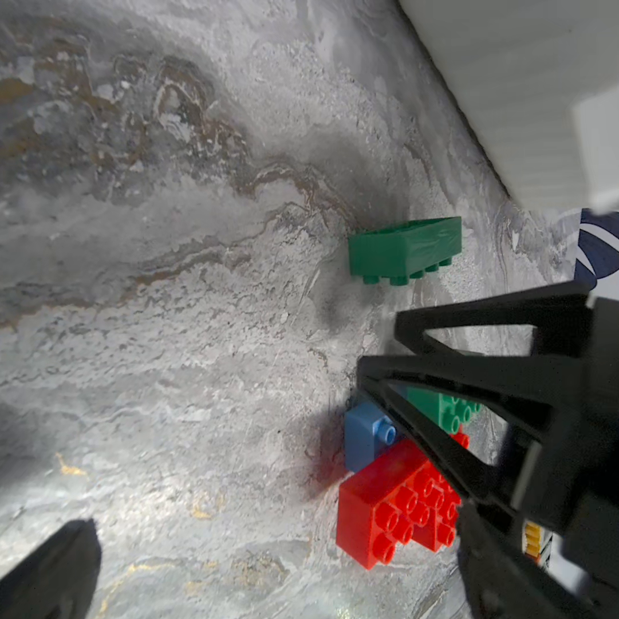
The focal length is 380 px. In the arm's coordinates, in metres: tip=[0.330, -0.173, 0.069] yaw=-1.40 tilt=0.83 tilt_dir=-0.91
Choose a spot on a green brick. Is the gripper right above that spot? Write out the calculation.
Green brick: pixel (391, 253)
Going straight down, the gripper lands at: (163, 462)
Offset right in the image: about 0.107 m
Offset up in the image: about 0.073 m
Image right, in the arm's axes = (cos(yaw), sin(yaw)) = (cos(-1.40), sin(-1.40)) = (0.170, -0.985)
Image up, in the arm's axes = (-sin(yaw), cos(yaw)) = (0.985, 0.170)
Move = offset right * image right + offset up * image up = 0.107 * (0.170, -0.985) + 0.073 * (0.985, 0.170) = (0.090, -0.093) m
Goal = tip + move = (0.330, -0.173) + (0.090, -0.093) = (0.420, -0.266) m
Distance to move = sqrt(0.090^2 + (-0.093)^2) = 0.129 m
Lined up (within 0.02 m)? 0.129 >= 0.02, so no
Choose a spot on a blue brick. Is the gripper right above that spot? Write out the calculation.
Blue brick: pixel (369, 428)
Going straight down, the gripper lands at: (163, 462)
Offset right in the image: about 0.105 m
Offset up in the image: about -0.010 m, after correcting for the viewing angle (in raw pixels, the point is above the landing spot)
Image right, in the arm's axes = (cos(yaw), sin(yaw)) = (cos(-1.40), sin(-1.40)) = (0.170, -0.985)
Image up, in the arm's axes = (-sin(yaw), cos(yaw)) = (0.985, 0.170)
Move = offset right * image right + offset up * image up = 0.105 * (0.170, -0.985) + (-0.010) * (0.985, 0.170) = (0.008, -0.105) m
Goal = tip + move = (0.330, -0.173) + (0.008, -0.105) = (0.338, -0.278) m
Distance to move = sqrt(0.008^2 + (-0.105)^2) = 0.105 m
Lined up (within 0.02 m)? 0.105 >= 0.02, so no
